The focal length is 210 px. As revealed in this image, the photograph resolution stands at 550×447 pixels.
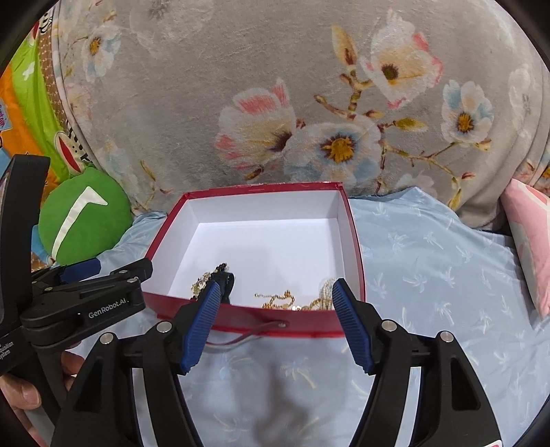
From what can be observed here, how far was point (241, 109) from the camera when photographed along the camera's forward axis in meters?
0.356

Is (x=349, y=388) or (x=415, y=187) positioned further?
(x=415, y=187)

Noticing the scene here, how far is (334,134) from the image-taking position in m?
0.379

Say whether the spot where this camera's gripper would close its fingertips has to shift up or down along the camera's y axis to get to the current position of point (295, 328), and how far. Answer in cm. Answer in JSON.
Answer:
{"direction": "down", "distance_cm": 9.2}

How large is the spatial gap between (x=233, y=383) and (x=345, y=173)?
1.470 ft

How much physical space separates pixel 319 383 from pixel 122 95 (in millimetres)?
662

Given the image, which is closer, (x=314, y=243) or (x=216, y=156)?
(x=314, y=243)

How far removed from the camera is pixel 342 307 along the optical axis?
0.319 feet

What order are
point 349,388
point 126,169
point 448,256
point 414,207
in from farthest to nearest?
point 126,169, point 414,207, point 448,256, point 349,388

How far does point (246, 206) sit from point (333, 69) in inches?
12.54

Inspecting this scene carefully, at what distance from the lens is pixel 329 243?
393 millimetres

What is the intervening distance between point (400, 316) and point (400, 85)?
1.328 feet

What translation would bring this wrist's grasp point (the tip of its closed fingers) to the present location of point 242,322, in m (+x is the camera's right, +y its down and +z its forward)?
(-0.047, 0.083, 0.133)

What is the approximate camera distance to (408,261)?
0.348 m

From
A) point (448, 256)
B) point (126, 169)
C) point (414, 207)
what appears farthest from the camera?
point (126, 169)

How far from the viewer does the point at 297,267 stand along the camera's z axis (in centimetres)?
36.5

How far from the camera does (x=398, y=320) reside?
0.885ft

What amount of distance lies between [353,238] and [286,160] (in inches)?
9.37

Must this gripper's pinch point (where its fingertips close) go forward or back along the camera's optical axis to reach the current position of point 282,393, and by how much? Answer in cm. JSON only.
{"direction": "forward", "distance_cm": 8.2}

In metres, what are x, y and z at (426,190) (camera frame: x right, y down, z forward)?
(0.374, -0.102, 0.432)

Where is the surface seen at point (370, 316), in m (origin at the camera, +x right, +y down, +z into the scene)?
(0.040, 0.036, 0.080)

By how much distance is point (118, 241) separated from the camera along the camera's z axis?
1.765 ft

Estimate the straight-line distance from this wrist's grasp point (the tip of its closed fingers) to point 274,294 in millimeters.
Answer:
213

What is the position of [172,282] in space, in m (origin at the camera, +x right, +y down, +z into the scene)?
(-0.201, 0.099, 0.370)

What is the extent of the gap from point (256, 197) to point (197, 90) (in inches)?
9.92

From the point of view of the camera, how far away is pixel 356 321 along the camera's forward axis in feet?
0.258

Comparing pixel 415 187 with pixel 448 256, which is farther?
pixel 415 187
